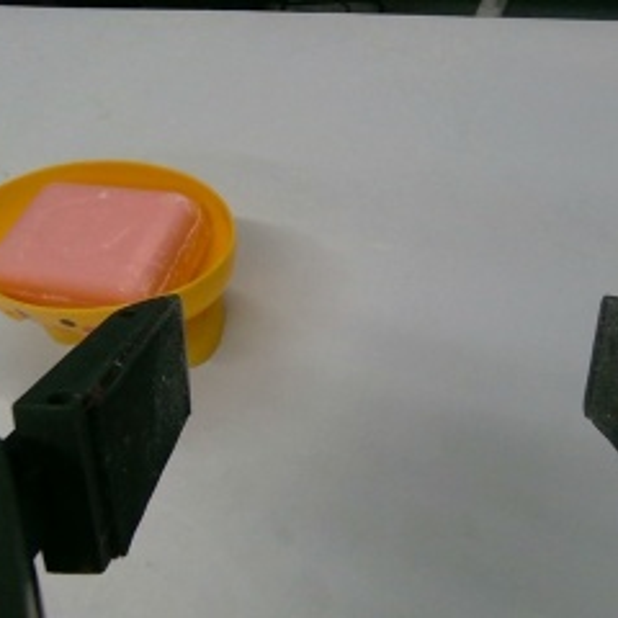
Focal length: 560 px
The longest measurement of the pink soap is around 8.1 cm.
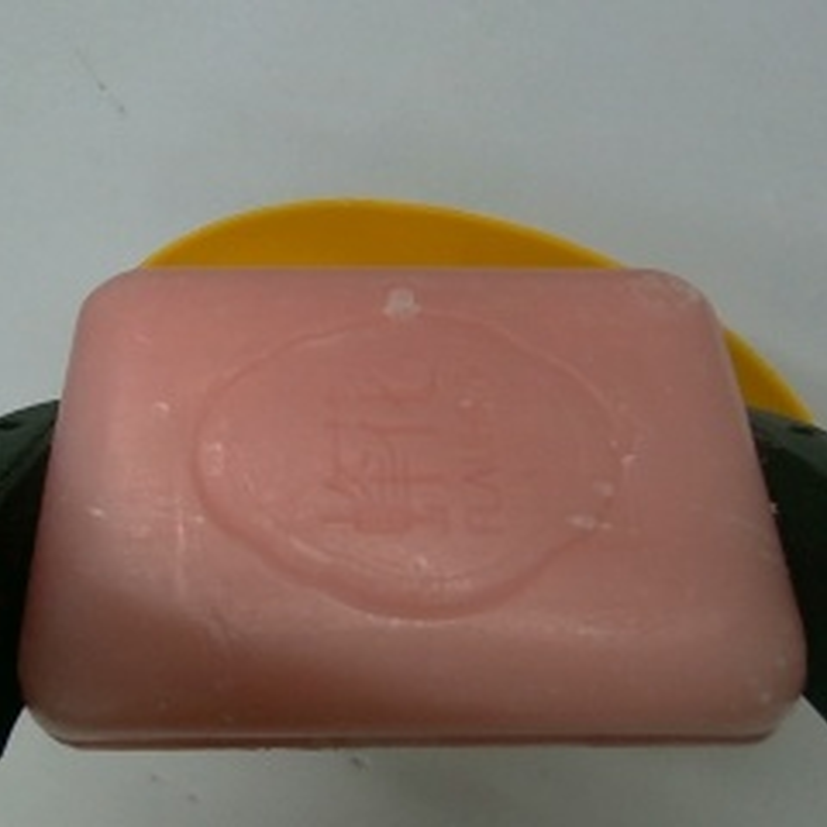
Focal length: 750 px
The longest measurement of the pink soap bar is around 7.5 cm.
